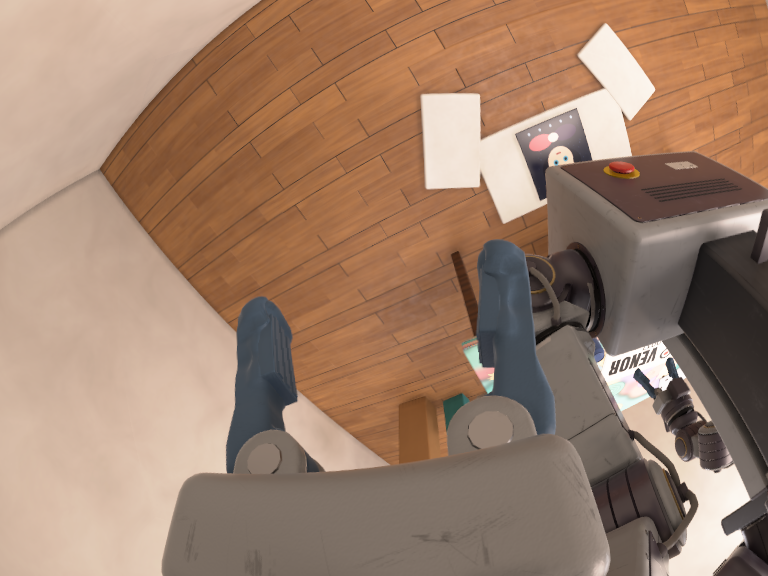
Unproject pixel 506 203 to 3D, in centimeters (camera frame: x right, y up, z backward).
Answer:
(61.8, 42.6, -159.5)

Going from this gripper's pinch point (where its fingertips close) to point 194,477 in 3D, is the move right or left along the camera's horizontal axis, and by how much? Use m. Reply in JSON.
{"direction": "left", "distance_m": 0.034}

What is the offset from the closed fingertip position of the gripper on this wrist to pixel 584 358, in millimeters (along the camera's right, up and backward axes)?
(176, -59, -130)

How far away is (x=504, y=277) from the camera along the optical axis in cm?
9.7

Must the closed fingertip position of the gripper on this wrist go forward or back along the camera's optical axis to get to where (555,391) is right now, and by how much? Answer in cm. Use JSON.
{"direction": "forward", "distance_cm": 13.5}

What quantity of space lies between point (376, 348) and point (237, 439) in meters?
2.163

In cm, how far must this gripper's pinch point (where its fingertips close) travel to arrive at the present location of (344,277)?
178.3

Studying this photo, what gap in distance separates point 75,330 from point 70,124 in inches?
35.88

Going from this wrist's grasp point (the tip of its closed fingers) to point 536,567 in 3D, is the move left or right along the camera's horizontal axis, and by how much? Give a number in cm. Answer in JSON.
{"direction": "right", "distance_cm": 2.1}

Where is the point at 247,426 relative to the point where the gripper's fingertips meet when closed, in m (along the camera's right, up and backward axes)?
(-0.033, -0.035, 0.045)

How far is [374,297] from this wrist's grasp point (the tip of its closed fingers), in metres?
1.847

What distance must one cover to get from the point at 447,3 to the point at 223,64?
104.6cm

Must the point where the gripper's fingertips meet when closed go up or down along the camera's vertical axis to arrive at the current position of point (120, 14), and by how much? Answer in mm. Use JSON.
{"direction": "up", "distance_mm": 775}

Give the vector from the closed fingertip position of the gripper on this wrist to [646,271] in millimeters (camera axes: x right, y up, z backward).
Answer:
(241, 16, -120)

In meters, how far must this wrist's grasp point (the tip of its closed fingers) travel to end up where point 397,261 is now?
1.711

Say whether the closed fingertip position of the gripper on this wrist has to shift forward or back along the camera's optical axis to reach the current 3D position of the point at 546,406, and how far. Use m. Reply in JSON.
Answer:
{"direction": "back", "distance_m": 0.061}

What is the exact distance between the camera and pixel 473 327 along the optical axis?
4.260 ft

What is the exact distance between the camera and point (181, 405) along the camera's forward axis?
4.983ft

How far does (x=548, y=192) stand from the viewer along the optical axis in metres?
0.401

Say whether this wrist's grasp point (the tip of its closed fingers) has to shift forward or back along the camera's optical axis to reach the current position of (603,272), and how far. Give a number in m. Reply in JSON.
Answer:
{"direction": "forward", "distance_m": 0.172}
